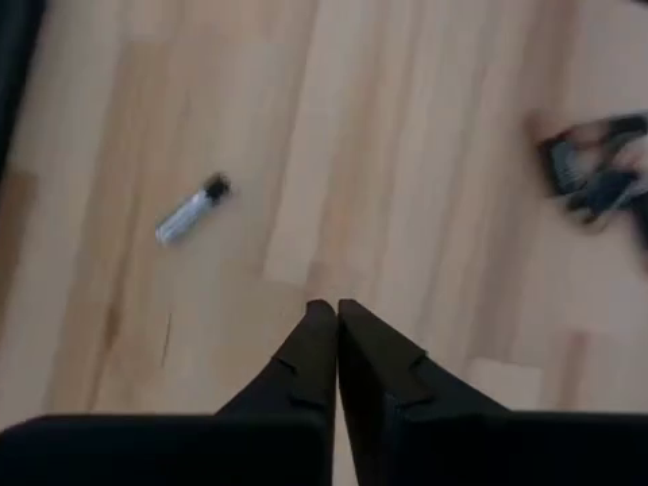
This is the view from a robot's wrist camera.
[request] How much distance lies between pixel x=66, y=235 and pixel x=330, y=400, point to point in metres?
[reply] Just about 0.189 meters.
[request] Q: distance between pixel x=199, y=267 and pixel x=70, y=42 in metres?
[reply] About 0.130 meters, straight-line.
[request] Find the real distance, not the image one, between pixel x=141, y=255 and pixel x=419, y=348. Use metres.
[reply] 0.169 meters
